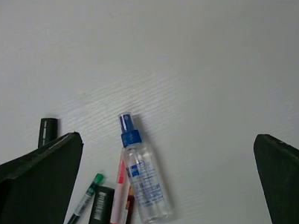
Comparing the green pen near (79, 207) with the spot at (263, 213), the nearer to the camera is the spot at (263, 213).
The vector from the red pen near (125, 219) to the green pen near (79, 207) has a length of 6.3 centimetres.
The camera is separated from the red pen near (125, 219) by 35.7 centimetres.
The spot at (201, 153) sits 34.1 centimetres from the camera.
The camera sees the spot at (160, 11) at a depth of 37.6 centimetres.
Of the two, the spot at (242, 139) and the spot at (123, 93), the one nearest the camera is the spot at (242, 139).
